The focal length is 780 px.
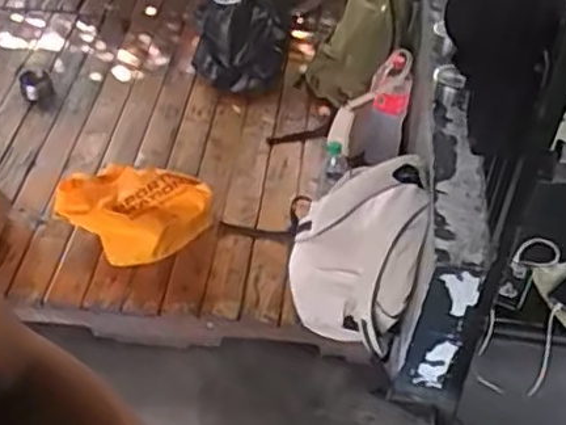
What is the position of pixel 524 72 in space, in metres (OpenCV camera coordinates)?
(0.401, -0.231, 1.292)

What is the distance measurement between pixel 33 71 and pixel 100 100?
0.225 metres

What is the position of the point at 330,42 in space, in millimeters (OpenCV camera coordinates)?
(140, -497, 2278)

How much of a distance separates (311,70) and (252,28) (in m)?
0.212

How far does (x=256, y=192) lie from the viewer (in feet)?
6.744

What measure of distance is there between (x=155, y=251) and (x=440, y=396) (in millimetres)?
726

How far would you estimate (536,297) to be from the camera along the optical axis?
1667mm

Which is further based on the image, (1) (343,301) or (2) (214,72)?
(2) (214,72)

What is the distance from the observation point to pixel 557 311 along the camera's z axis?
162.2 centimetres

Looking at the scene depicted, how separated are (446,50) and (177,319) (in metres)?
0.910

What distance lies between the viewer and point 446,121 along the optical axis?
1737 mm

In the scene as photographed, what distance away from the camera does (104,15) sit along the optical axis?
2.446m

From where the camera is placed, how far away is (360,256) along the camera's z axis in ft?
5.495

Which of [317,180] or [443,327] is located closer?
[443,327]

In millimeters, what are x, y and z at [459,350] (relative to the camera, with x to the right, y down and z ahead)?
(370, 290, 1635)

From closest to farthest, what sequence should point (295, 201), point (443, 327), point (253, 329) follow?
point (443, 327), point (253, 329), point (295, 201)

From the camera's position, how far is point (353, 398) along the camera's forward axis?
1.705 metres

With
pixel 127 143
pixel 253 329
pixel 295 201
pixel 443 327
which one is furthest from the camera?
pixel 127 143

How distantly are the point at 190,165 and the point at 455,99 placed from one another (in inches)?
28.96

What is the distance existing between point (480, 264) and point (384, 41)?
0.901 m

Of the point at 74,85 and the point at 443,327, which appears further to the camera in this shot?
the point at 74,85

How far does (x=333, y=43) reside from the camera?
226.4 centimetres

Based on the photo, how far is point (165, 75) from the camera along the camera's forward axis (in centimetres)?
231.8
